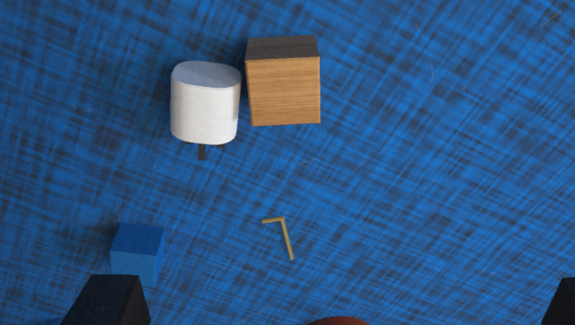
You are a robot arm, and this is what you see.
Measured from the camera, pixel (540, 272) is 43 cm away.
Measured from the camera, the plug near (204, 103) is 28 cm away.
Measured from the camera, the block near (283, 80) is 27 cm away.
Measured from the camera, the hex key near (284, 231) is 39 cm away.
